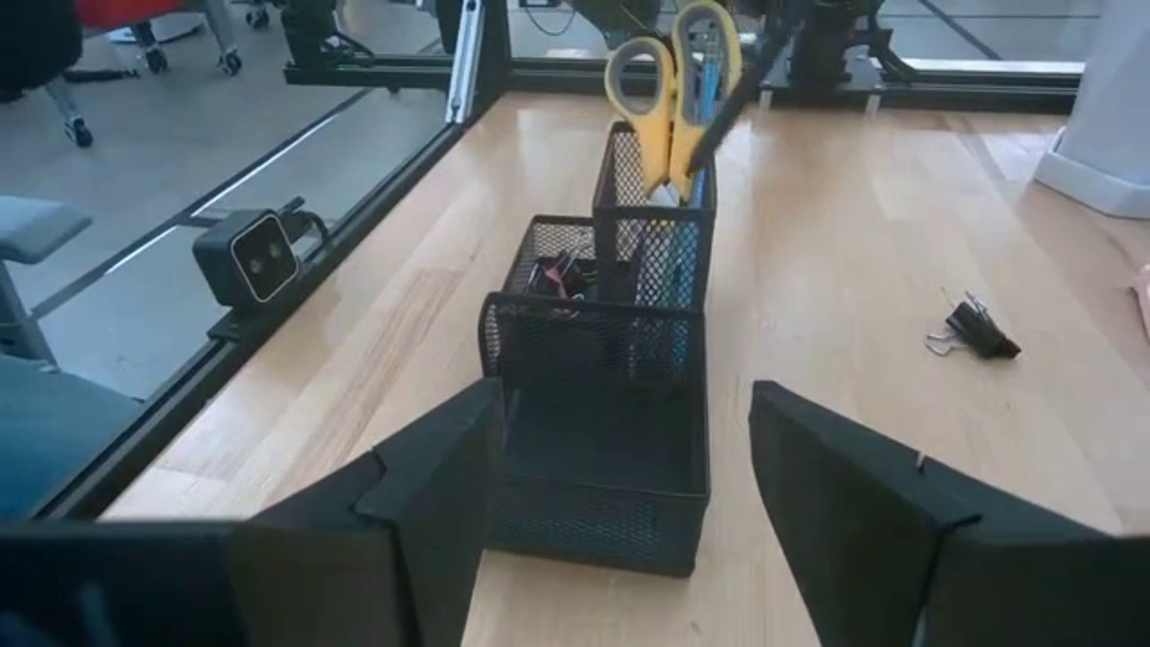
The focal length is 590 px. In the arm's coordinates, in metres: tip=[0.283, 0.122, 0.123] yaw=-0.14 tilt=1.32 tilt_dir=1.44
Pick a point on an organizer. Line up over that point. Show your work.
Organizer: at (653, 236)
Going straight down, the gripper lands: below the image
Error right in the image ≈ 0.022 m
Error up in the image ≈ 0.165 m
Image right, in the arm's axes = (cos(yaw), sin(yaw)) = (cos(-0.14), sin(-0.14)) = (0.990, -0.140)
Image up, in the arm's axes = (-sin(yaw), cos(yaw)) = (0.140, 0.990)
Move = error right × image right + error up × image up = 0.022 × (0.990, -0.140) + 0.165 × (0.140, 0.990) = (0.045, 0.160) m
New position = tip + move = (0.283, 0.122) + (0.045, 0.160) = (0.328, 0.282) m
Distance to move = √(0.045² + 0.160²) = 0.166 m
Already lined up (within 0.02 m)? 0.166 ≥ 0.02, so no
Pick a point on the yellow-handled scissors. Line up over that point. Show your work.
Yellow-handled scissors: at (669, 123)
Going straight down, the gripper lands: below the image
Error right in the image ≈ 0.035 m
Error up in the image ≈ 0.222 m
Image right, in the arm's axes = (cos(yaw), sin(yaw)) = (cos(-0.14), sin(-0.14)) = (0.990, -0.140)
Image up, in the arm's axes = (-sin(yaw), cos(yaw)) = (0.140, 0.990)
Move = error right × image right + error up × image up = 0.035 × (0.990, -0.140) + 0.222 × (0.140, 0.990) = (0.066, 0.215) m
New position = tip + move = (0.283, 0.122) + (0.066, 0.215) = (0.349, 0.337) m
Distance to move = √(0.066² + 0.215²) = 0.225 m
Already lined up (within 0.02 m)? 0.225 ≥ 0.02, so no
